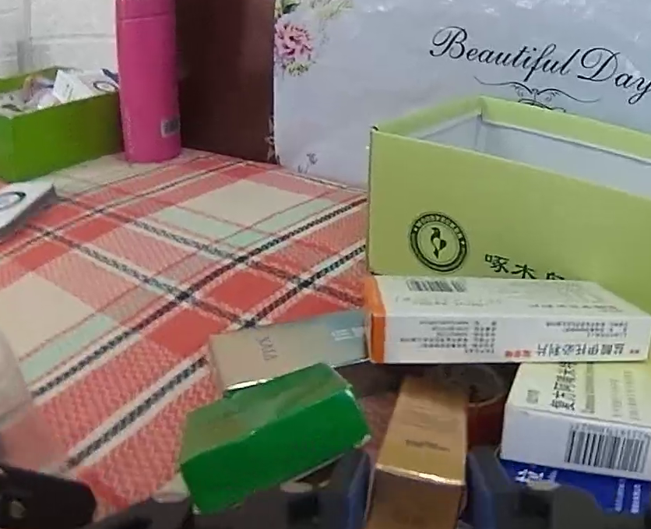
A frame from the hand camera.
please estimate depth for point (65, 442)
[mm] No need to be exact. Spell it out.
Two hundred twenty-six millimetres.
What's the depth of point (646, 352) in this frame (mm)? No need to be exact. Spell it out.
Two hundred seven millimetres.
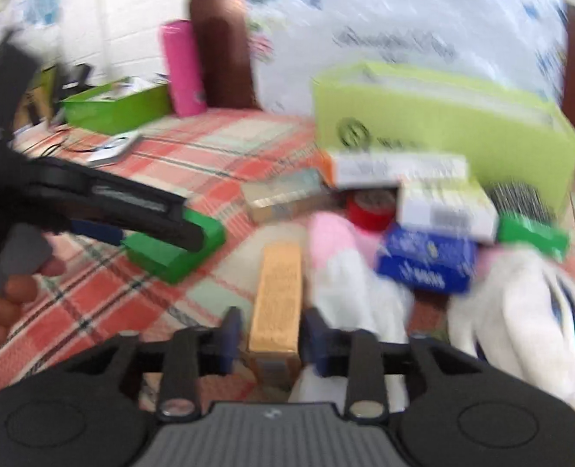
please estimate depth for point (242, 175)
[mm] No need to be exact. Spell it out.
Three hundred forty-three millimetres.
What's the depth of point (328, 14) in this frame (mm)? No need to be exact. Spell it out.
Three hundred ninety-four millimetres.
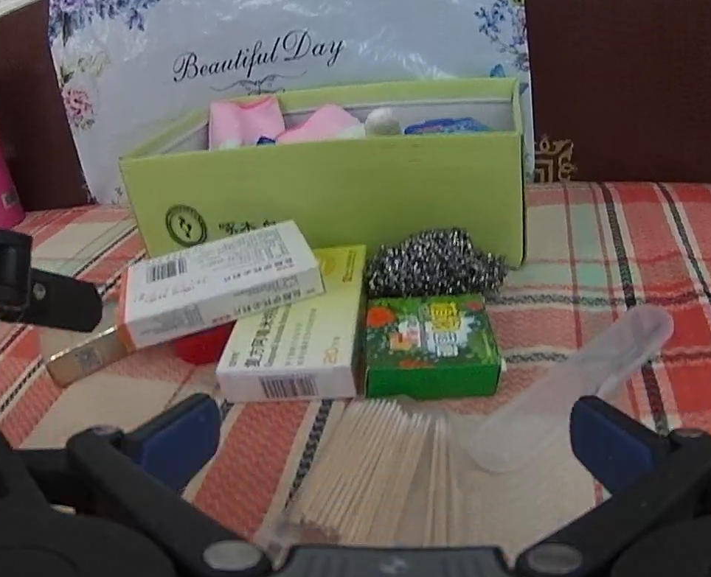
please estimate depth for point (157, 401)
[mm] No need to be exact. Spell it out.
Two hundred seventy-four millimetres.
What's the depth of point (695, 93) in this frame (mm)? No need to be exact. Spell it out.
Three hundred eighty-one millimetres.
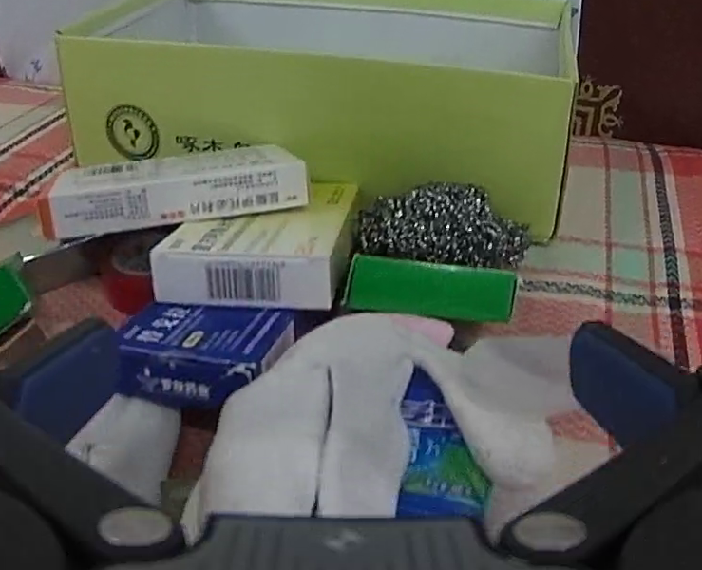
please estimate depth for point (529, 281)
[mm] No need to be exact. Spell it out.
Three hundred thirty millimetres.
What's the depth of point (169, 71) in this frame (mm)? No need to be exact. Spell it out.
Three hundred forty-five millimetres.
